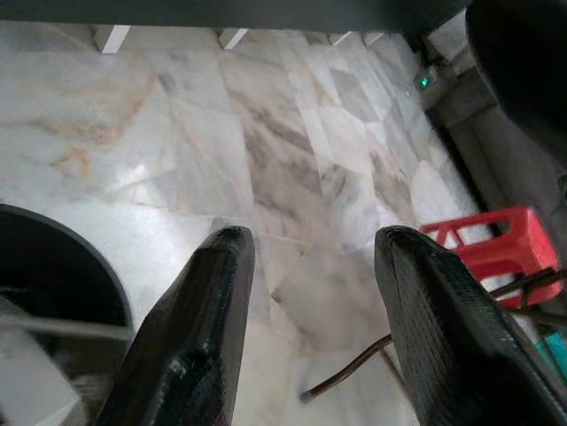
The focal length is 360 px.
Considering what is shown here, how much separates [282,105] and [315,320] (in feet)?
2.379

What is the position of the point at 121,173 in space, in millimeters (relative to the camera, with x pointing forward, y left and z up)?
(771, 356, 85)

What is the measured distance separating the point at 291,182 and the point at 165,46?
52.7 centimetres

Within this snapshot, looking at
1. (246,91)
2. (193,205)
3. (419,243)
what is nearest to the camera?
(419,243)

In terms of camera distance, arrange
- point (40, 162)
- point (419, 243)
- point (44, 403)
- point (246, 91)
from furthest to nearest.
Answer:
1. point (246, 91)
2. point (40, 162)
3. point (44, 403)
4. point (419, 243)

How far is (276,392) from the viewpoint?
0.846 metres

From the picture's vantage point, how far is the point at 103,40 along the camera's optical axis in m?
0.833

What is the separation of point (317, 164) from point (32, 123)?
0.834 meters

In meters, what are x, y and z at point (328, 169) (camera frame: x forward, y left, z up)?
(1.300, -0.153, 0.159)

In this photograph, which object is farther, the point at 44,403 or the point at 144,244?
the point at 144,244

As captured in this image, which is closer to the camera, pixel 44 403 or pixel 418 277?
pixel 418 277

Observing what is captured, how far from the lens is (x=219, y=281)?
6.8cm

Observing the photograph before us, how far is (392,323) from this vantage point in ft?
0.301

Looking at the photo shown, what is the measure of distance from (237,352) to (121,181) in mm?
775

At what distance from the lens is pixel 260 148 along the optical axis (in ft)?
3.574

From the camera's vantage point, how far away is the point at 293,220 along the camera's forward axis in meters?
1.083

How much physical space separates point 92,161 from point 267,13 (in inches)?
20.47

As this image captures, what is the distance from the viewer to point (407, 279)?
3.06 inches

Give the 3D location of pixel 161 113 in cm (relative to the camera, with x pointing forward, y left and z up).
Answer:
(89.4, 31.2, 25.0)

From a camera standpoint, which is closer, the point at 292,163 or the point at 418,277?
the point at 418,277

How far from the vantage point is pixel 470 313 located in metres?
0.061

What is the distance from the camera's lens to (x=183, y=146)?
0.903 metres

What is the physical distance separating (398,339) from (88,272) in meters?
0.400
